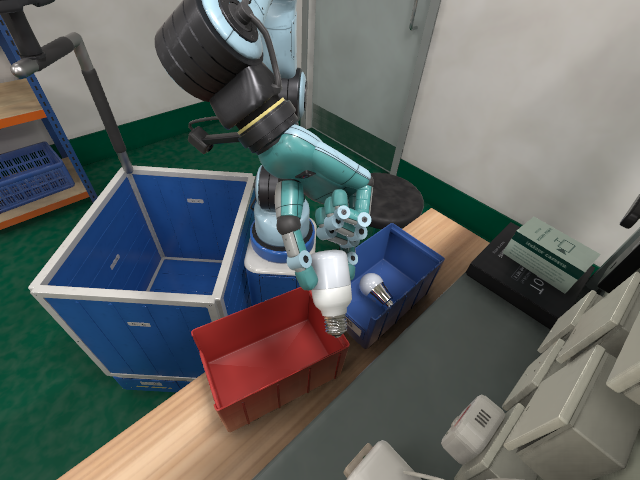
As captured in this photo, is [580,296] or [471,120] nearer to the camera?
[580,296]

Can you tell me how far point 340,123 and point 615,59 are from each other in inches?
64.76

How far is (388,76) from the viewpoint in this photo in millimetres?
2132

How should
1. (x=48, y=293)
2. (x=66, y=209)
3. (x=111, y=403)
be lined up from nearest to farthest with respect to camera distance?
(x=48, y=293), (x=111, y=403), (x=66, y=209)

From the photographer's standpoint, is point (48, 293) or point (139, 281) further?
point (139, 281)

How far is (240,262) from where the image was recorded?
3.615 feet

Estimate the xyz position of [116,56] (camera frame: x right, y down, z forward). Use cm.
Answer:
(-127.0, -114.5, 215.8)

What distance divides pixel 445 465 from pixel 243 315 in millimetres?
404

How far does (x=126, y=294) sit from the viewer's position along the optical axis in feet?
2.856

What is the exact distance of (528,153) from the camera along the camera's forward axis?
169.0 centimetres

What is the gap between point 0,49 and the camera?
1.793 m

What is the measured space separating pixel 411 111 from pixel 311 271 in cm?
192.5

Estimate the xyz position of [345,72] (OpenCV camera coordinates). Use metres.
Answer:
(0.174, -1.146, 2.365)

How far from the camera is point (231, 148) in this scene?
262.4 centimetres

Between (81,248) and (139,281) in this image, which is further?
(139,281)

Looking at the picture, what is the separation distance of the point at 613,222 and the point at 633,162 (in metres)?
0.284

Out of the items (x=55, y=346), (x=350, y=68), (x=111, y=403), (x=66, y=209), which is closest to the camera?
(x=111, y=403)

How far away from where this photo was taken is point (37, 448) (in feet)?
3.962

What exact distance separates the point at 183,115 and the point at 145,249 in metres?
1.626

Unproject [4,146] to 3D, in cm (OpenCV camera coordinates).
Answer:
(-184.7, -54.8, 202.5)

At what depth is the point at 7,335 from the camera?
1491 millimetres

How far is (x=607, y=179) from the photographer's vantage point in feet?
4.928

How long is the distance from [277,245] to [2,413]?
125.5 centimetres
